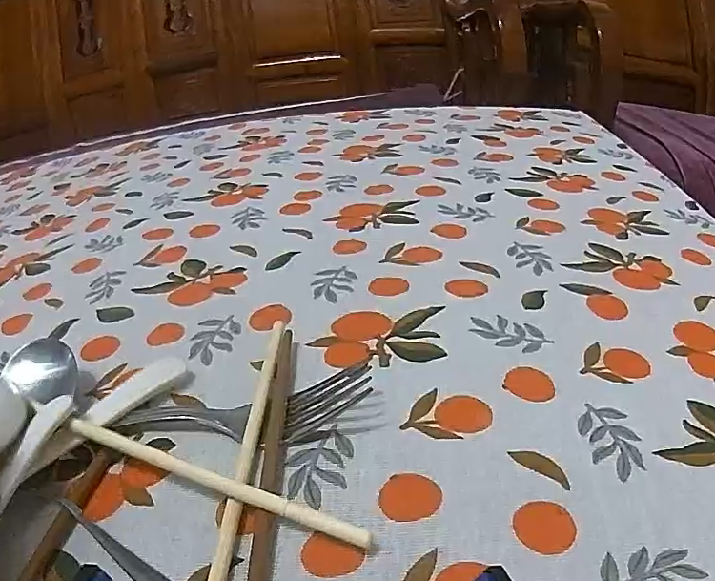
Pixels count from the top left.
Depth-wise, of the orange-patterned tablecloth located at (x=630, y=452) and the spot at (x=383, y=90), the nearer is the orange-patterned tablecloth located at (x=630, y=452).
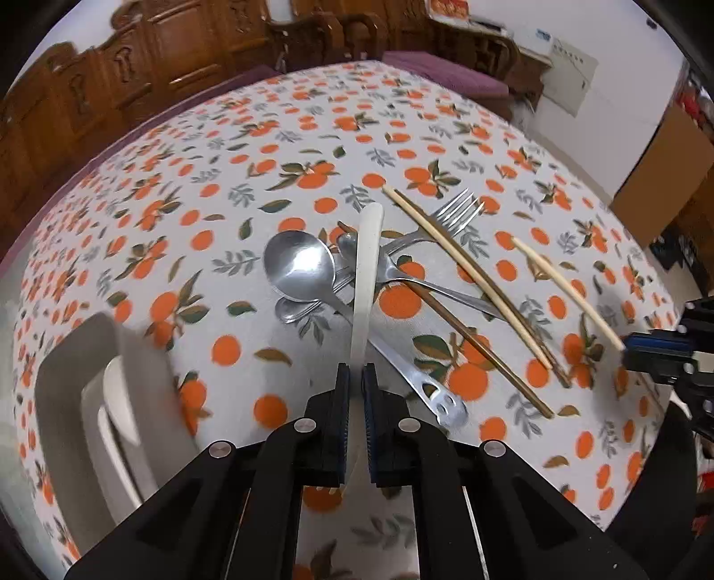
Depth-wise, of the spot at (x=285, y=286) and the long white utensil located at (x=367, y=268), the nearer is the long white utensil located at (x=367, y=268).
